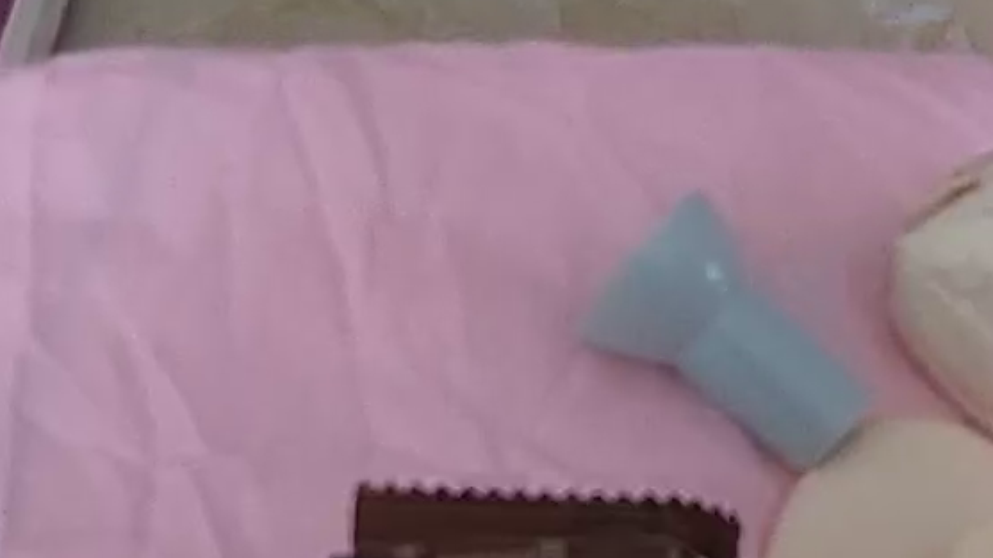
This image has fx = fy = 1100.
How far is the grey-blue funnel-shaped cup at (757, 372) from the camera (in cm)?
18.4
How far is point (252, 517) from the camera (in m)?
0.17
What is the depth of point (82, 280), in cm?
19.2
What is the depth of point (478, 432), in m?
0.19
